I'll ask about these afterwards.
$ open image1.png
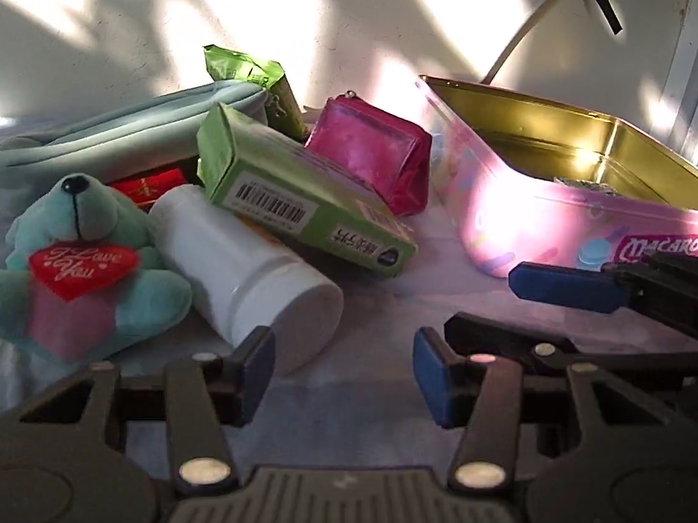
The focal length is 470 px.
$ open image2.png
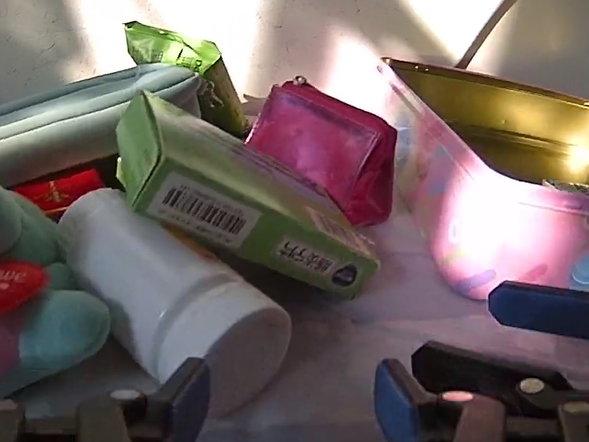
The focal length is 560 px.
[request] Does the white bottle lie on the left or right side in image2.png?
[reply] Left.
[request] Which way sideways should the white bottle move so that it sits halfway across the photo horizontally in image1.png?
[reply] Right.
